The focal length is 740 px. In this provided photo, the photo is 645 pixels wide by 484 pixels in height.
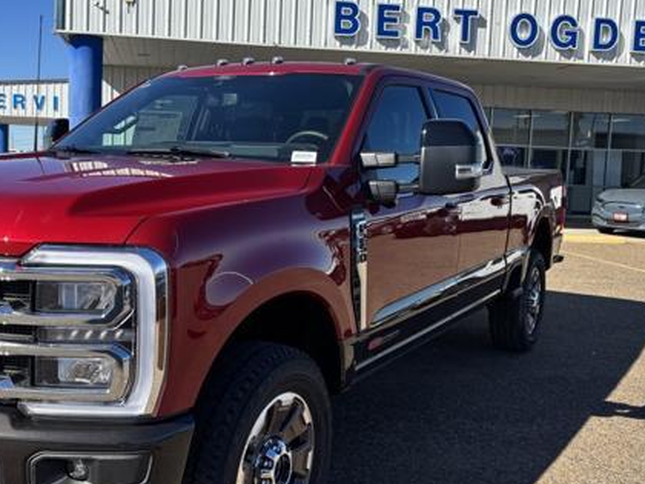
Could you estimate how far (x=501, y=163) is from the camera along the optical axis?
5.84m

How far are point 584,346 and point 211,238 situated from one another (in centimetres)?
526

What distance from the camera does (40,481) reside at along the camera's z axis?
2001mm

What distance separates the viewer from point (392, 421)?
4.48 metres

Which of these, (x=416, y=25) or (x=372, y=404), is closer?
(x=372, y=404)

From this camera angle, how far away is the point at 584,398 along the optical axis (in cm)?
515

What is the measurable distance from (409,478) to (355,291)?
1.18 metres

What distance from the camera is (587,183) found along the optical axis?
73.9 feet

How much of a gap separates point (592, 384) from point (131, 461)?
14.1ft

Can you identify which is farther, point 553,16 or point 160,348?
point 553,16

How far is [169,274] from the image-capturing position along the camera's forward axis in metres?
2.03

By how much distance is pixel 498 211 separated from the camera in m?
5.02

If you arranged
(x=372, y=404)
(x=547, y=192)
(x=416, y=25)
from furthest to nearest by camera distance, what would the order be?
(x=416, y=25) → (x=547, y=192) → (x=372, y=404)

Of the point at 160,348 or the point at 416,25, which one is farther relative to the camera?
the point at 416,25

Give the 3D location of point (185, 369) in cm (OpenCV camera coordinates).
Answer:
(-40, 37, 211)

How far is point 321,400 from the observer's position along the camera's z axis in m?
2.85

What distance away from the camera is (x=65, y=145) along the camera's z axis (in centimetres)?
365

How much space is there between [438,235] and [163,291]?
221 centimetres

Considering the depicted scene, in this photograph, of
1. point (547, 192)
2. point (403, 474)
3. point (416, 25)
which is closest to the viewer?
point (403, 474)

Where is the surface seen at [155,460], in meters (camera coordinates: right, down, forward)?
(-0.46, 0.61, 2.03)

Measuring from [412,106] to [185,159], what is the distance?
1.47m

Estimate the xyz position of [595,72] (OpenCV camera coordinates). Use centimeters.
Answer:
(644, -401, 1806)

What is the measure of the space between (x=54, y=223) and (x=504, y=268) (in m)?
3.91
